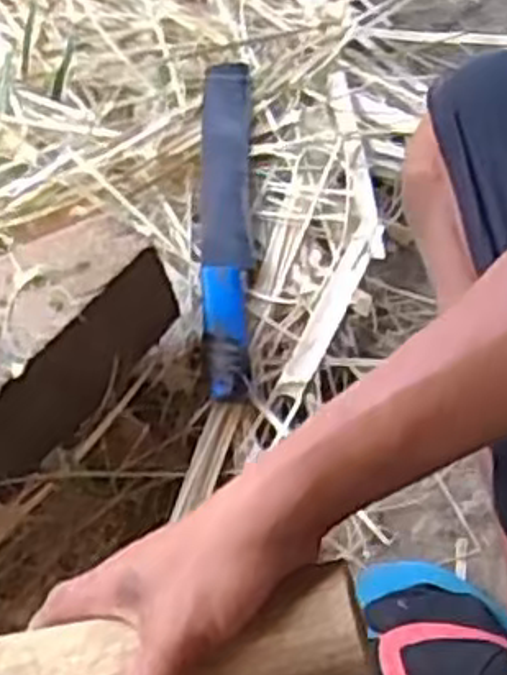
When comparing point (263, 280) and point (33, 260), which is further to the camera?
point (263, 280)

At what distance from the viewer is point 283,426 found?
2.751 feet

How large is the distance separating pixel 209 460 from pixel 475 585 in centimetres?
23.3

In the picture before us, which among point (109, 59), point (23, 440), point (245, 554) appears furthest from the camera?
point (109, 59)

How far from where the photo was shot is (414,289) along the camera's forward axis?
913mm

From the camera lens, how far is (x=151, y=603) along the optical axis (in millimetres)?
429

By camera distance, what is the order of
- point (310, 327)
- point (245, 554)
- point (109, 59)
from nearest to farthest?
point (245, 554) < point (310, 327) < point (109, 59)

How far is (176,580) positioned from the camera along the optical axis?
0.426m

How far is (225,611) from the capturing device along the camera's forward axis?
0.420 meters

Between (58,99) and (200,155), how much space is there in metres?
0.151

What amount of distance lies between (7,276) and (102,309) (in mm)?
74

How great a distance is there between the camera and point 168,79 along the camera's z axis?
1026mm

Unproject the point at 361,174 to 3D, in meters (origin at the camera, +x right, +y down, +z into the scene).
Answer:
(0.104, -0.154, 0.964)

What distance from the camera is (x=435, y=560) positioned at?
77.7 centimetres

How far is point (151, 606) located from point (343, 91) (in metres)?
0.704

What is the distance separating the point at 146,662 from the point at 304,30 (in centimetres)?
79.5

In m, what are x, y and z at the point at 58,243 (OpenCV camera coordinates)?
(-0.147, -0.071, 0.799)

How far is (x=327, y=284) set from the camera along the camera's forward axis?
89.7cm

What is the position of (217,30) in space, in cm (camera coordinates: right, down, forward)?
(-3.5, -31.7, 106.9)

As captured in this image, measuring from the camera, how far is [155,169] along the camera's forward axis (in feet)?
3.153

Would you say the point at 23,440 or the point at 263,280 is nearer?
the point at 23,440

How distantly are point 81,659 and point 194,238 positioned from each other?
540mm
